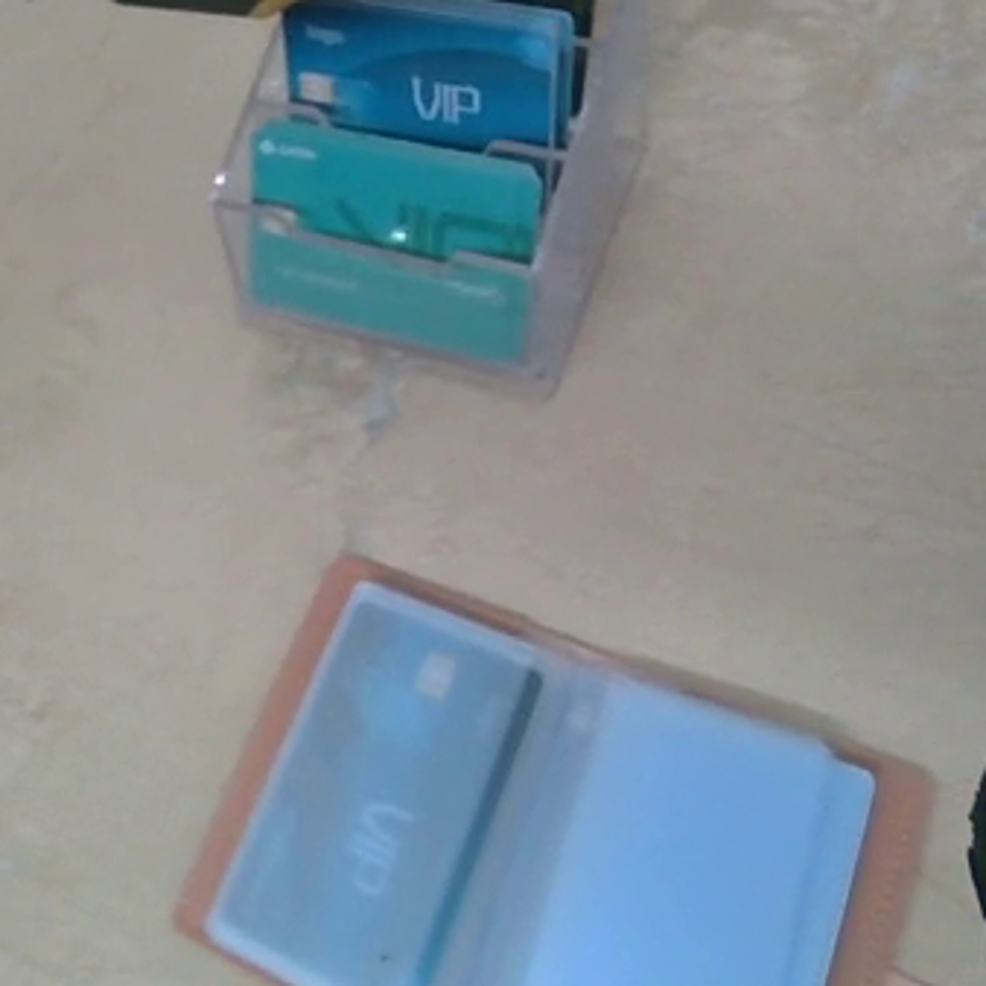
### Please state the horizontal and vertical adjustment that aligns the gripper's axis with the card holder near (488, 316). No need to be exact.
Right by 0.02m and down by 0.06m

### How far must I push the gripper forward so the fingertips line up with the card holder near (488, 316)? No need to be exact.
0.23m

